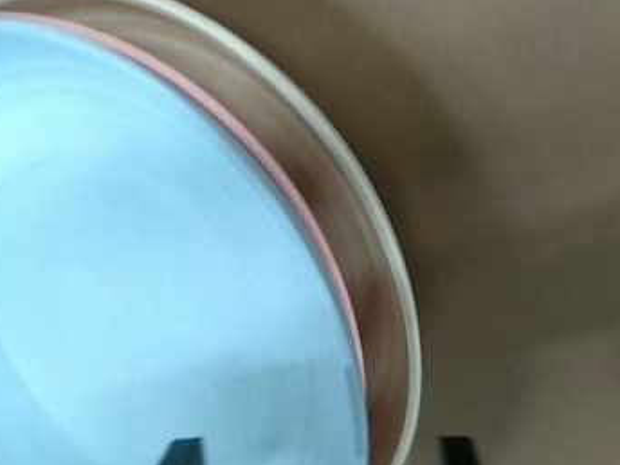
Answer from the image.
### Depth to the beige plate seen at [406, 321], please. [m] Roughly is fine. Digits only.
0.18

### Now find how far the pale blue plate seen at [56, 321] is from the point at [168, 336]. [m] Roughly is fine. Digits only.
0.04

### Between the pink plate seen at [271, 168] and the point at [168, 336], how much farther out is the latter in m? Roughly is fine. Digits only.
0.04

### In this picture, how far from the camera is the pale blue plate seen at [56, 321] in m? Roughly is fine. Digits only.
0.23

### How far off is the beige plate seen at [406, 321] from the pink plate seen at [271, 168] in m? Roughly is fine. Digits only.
0.05

